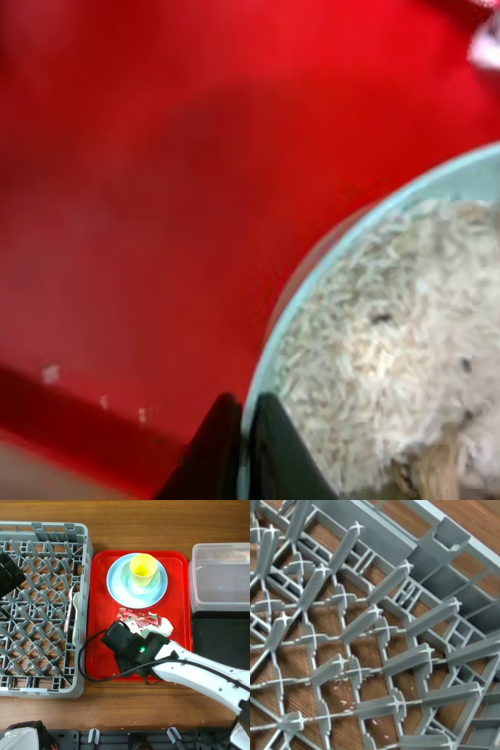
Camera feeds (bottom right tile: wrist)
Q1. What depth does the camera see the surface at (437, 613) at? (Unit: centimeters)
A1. 35.8 cm

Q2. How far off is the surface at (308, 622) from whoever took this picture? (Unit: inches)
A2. 14.0 in

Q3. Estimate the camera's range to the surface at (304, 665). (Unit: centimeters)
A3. 35.1 cm

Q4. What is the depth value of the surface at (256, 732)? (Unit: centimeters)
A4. 30.9 cm

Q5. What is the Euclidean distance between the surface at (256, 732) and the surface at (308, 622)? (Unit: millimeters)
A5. 115 mm

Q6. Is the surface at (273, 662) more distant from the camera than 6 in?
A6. yes

